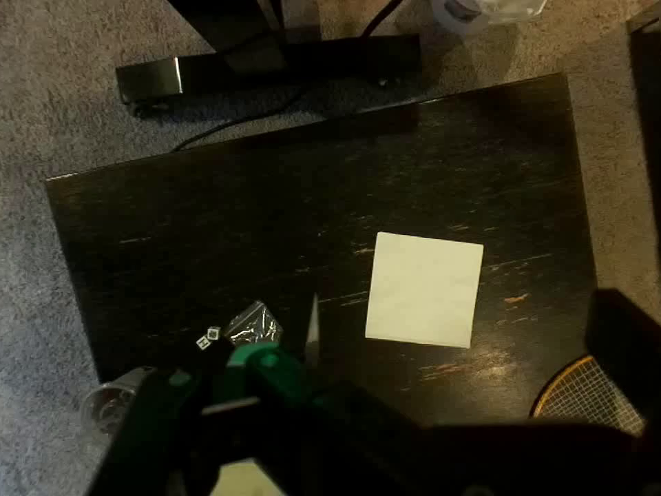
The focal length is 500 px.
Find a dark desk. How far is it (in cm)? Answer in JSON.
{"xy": [246, 220], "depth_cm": 78.0}
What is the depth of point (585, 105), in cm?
122.9
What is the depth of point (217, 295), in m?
0.79
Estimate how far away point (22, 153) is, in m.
1.16
